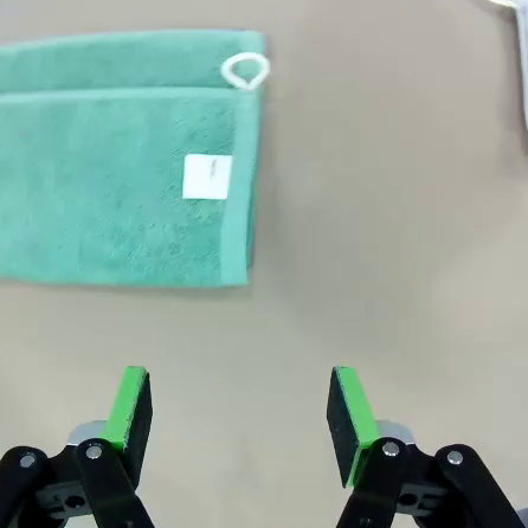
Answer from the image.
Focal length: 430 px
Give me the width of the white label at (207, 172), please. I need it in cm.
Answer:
3.3 centimeters
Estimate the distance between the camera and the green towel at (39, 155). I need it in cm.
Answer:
31.3 centimeters
